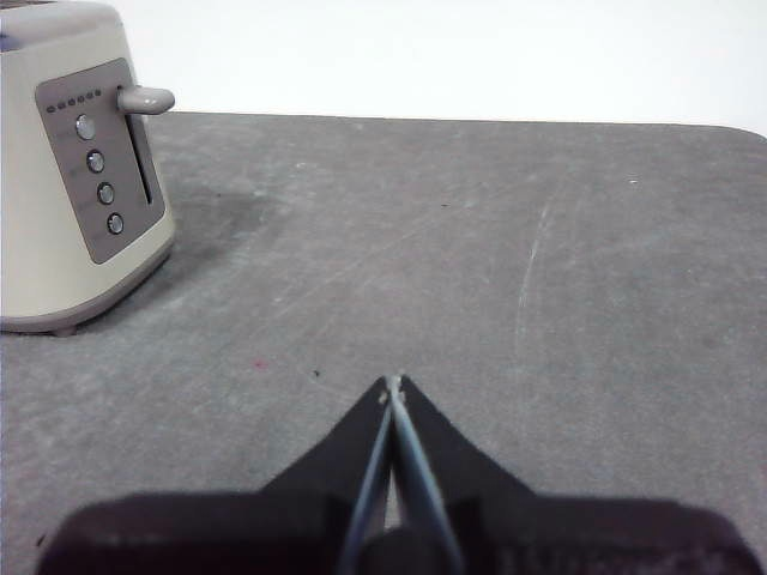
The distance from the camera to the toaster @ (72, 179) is 0.313 m.
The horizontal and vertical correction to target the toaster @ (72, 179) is 0.185 m to the left and 0.016 m up.
